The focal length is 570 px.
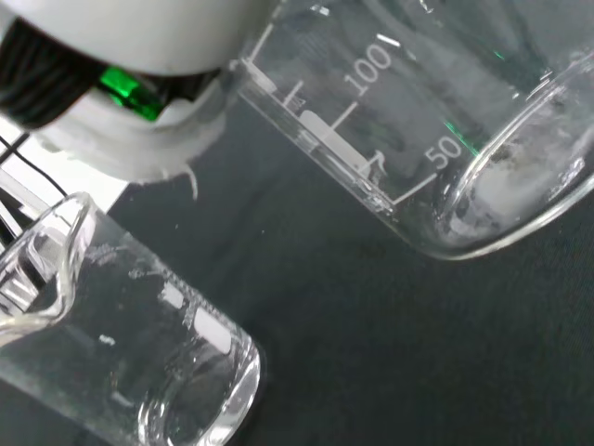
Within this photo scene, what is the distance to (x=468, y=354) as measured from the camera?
0.598 ft

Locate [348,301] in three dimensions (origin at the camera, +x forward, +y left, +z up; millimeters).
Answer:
(233, -20, -32)

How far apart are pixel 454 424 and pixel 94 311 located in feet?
0.39

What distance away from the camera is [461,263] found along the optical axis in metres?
0.21

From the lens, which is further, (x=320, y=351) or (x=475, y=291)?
(x=320, y=351)

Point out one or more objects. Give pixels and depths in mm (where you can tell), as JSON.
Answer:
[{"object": "cloth", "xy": [371, 353], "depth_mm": 207}, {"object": "held beaker", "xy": [409, 121]}, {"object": "standing beaker", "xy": [112, 361]}]

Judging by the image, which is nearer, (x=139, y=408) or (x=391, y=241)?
(x=139, y=408)

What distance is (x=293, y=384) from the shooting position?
0.727 feet

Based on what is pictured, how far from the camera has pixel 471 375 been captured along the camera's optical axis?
177 mm

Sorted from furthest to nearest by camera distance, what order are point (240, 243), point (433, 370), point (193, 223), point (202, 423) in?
point (193, 223), point (240, 243), point (202, 423), point (433, 370)

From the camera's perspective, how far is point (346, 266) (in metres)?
0.25

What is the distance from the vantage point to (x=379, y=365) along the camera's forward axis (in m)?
0.20

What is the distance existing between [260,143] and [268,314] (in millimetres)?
171

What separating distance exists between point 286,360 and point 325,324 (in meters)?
0.02

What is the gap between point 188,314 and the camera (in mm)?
215

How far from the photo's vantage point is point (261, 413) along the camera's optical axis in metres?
0.22

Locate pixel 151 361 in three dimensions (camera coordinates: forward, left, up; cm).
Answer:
(20.3, 5.3, -4.9)

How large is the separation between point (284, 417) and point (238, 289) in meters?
0.09
